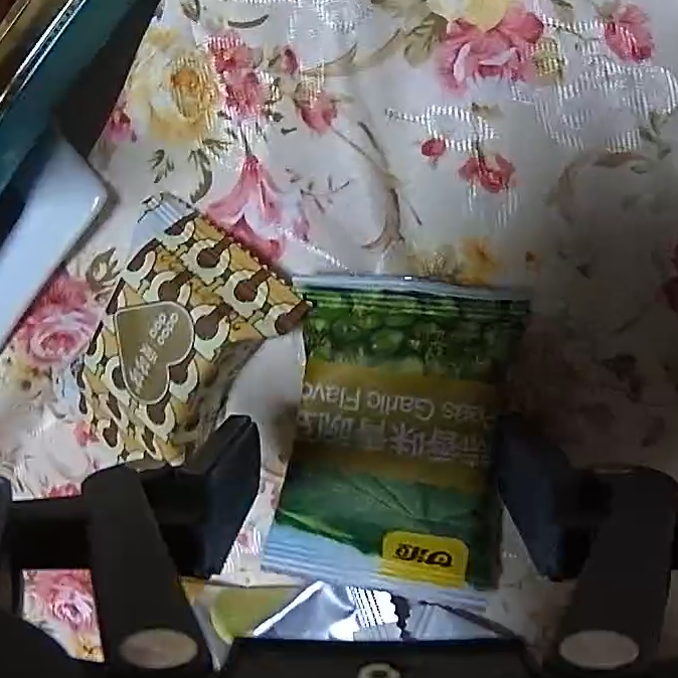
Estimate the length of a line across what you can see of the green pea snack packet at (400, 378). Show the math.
Real size ~ 6.2 cm
Opposite edges: (377, 555), (414, 282)
Size in the image = sqrt((414 - 377)**2 + (555 - 282)**2) = 275 px
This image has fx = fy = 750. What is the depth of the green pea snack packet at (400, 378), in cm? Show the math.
Depth = focal length * real size / size in the image = 750 * 6.2 / 275 = 16.9 cm
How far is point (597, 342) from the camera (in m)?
0.156
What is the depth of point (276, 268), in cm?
17.8
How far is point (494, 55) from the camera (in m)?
0.161
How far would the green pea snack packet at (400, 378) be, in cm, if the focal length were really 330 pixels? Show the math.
Depth = focal length * real size / size in the image = 330 * 6.2 / 275 = 7.4 cm
